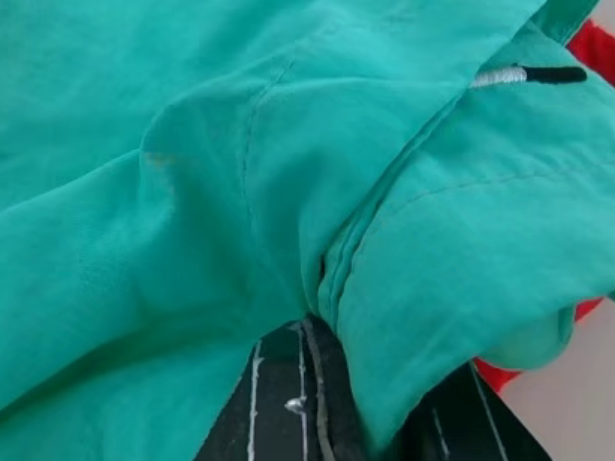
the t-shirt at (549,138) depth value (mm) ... 82
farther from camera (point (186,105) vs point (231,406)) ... point (186,105)
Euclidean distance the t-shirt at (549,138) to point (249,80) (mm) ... 48
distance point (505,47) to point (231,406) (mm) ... 69
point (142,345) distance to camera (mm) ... 108
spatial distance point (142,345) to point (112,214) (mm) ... 25
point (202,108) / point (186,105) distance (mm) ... 4
